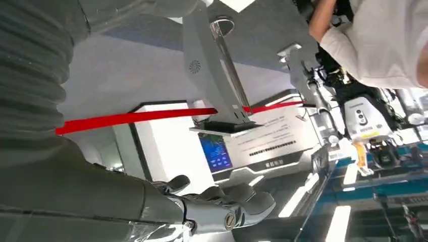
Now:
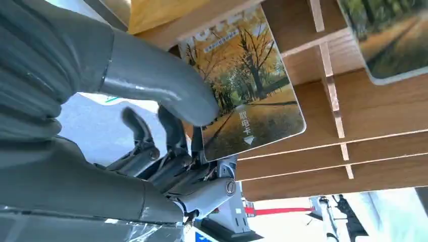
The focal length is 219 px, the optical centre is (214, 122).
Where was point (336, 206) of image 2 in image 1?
[324, 84]
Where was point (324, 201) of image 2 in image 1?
[313, 83]
